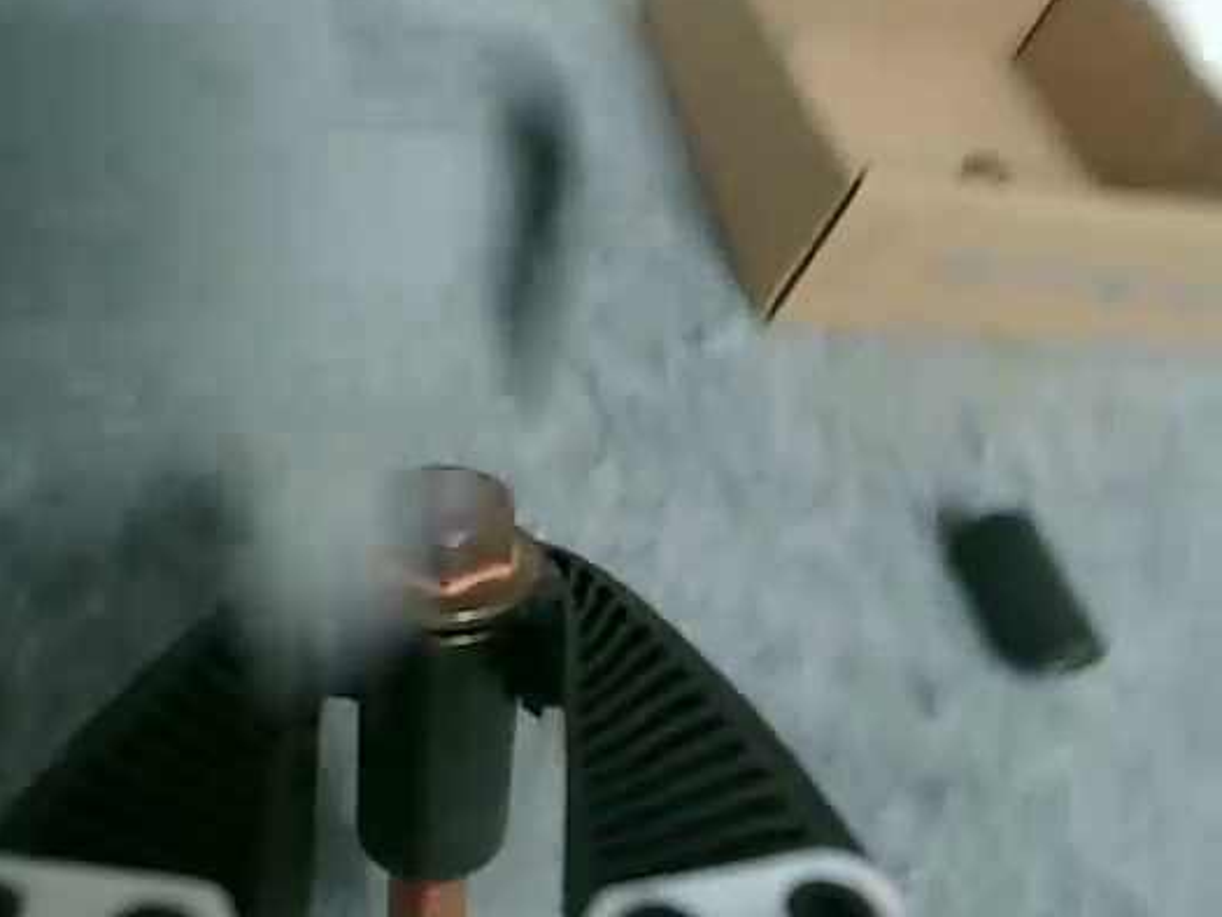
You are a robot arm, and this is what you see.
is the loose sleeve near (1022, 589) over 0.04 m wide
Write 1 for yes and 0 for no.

0

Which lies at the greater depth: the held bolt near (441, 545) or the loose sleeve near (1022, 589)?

the loose sleeve

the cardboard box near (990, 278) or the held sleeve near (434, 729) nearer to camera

the held sleeve

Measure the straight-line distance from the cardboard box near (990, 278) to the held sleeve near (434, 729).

21.4 cm

